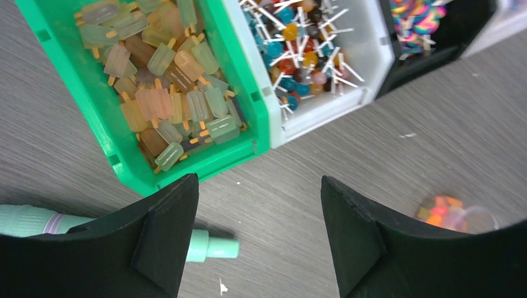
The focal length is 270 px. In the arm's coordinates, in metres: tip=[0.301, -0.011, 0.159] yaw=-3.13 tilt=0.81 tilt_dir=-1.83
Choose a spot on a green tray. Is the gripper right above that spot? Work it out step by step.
Green tray: pixel (48, 13)
Spot straight below the gripper: (230, 159)
Offset right in the picture ≈ -0.122 m
Offset up in the picture ≈ 0.103 m
Picture right, in the arm's axes = (cos(yaw), sin(yaw)) = (cos(-3.13), sin(-3.13)) = (-1.000, -0.012)
Picture up, in the arm's axes = (-sin(yaw), cos(yaw)) = (0.012, -1.000)
Move = offset right × picture right + offset up × picture up = -0.122 × (-1.000, -0.012) + 0.103 × (0.012, -1.000) = (0.123, -0.102) m
Target = tip + move = (0.301, -0.011) + (0.123, -0.102) = (0.424, -0.113) m
Length of the move = √(0.123² + (-0.102)²) = 0.160 m
Lined up (within 0.02 m)? 0.160 ≥ 0.02, so no
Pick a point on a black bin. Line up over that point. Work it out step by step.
Black bin: pixel (452, 43)
Spot straight below the gripper: (230, 159)
Offset right in the picture ≈ 0.239 m
Offset up in the picture ≈ 0.119 m
Picture right, in the arm's axes = (cos(yaw), sin(yaw)) = (cos(-3.13), sin(-3.13)) = (-1.000, -0.012)
Picture up, in the arm's axes = (-sin(yaw), cos(yaw)) = (0.012, -1.000)
Move = offset right × picture right + offset up × picture up = 0.239 × (-1.000, -0.012) + 0.119 × (0.012, -1.000) = (-0.238, -0.122) m
Target = tip + move = (0.301, -0.011) + (-0.238, -0.122) = (0.063, -0.133) m
Length of the move = √((-0.238)² + (-0.122)²) = 0.267 m
Lined up before the move (within 0.02 m)? 0.267 ≥ 0.02, so no
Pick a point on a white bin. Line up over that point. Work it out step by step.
White bin: pixel (365, 43)
Spot straight below the gripper: (230, 159)
Offset right in the picture ≈ 0.116 m
Offset up in the picture ≈ 0.104 m
Picture right, in the arm's axes = (cos(yaw), sin(yaw)) = (cos(-3.13), sin(-3.13)) = (-1.000, -0.012)
Picture up, in the arm's axes = (-sin(yaw), cos(yaw)) = (0.012, -1.000)
Move = offset right × picture right + offset up × picture up = 0.116 × (-1.000, -0.012) + 0.104 × (0.012, -1.000) = (-0.115, -0.105) m
Target = tip + move = (0.301, -0.011) + (-0.115, -0.105) = (0.186, -0.116) m
Length of the move = √((-0.115)² + (-0.105)²) = 0.156 m
Lined up before the move (within 0.02 m)? 0.156 ≥ 0.02, so no
